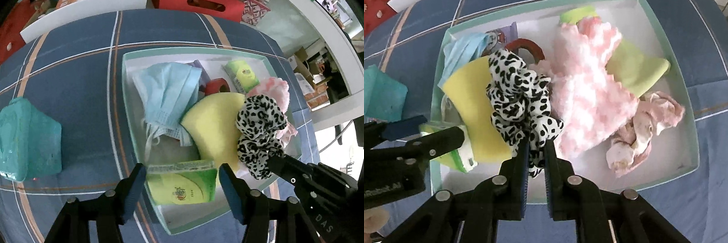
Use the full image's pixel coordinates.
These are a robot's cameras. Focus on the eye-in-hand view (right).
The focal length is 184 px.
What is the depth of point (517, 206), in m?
0.064
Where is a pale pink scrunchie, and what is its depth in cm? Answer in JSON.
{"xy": [640, 133], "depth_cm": 14.3}
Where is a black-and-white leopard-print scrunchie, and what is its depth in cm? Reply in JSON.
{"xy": [521, 92], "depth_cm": 12.7}
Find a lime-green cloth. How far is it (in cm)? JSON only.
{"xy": [639, 69], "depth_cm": 17.4}
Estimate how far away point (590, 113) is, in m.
0.148
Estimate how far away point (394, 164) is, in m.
0.075
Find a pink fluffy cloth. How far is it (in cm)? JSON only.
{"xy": [589, 92], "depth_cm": 13.7}
